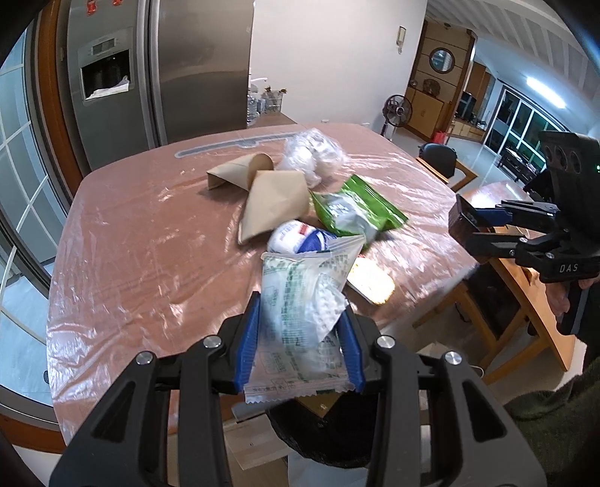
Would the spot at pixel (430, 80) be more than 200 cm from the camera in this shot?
yes

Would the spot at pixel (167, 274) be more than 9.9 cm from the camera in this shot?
yes

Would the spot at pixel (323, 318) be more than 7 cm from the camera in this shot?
yes

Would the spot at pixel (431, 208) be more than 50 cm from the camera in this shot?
no

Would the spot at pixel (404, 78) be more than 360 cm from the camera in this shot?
no

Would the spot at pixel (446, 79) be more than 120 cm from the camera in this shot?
yes

